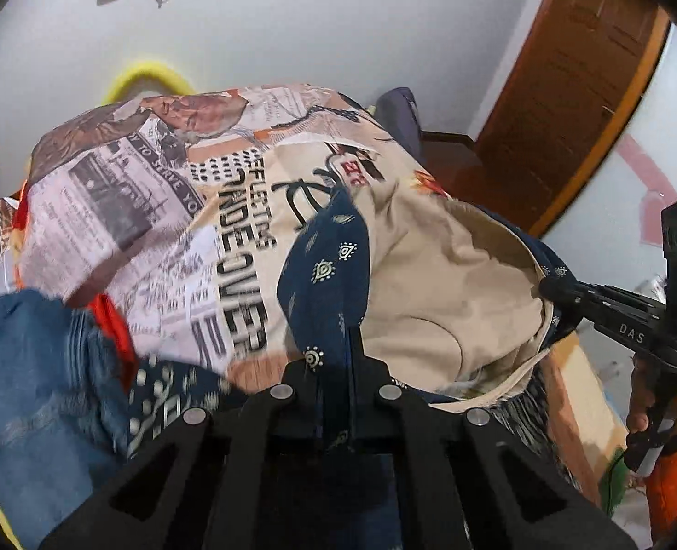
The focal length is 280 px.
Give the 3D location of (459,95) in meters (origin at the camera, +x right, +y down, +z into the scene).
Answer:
(0.797, -1.169, 1.454)

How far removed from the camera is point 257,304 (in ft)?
0.864

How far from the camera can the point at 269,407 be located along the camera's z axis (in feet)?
0.235

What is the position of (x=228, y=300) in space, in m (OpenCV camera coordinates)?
(-0.108, 0.025, 0.262)

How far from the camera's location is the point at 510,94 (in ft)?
4.440

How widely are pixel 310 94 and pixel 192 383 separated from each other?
55.0cm

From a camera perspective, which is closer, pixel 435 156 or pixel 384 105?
pixel 384 105

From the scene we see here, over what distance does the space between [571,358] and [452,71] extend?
169.0cm

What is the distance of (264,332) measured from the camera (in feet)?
0.834

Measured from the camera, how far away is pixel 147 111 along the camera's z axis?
1.103 feet

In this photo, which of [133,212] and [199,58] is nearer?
[133,212]

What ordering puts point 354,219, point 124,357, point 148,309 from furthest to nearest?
point 148,309 > point 124,357 > point 354,219

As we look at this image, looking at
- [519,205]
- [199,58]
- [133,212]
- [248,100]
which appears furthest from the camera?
[519,205]

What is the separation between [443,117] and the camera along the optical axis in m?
1.585

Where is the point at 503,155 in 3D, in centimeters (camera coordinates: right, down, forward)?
(115.6, -82.8, 160.5)

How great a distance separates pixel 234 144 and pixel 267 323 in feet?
1.032

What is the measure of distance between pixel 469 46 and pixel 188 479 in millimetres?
1939

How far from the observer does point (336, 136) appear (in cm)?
42.6

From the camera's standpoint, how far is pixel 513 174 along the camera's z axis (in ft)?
5.174

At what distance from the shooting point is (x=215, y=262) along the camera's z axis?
0.292m

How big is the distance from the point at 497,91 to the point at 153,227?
7.002ft

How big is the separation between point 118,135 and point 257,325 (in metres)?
0.370

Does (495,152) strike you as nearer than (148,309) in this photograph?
No
